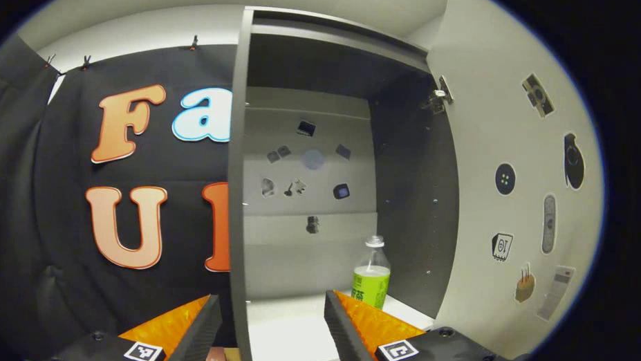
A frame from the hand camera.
> what is distance of the cabinet at (314,153) to the camera
Give it in cm.
55.7 centimetres.
> what is distance of the bottle at (371,273) to the camera
Give it in cm.
32.3 centimetres.
> what is distance of point (225,195) to the camera
Give it in cm.
54.8 centimetres.
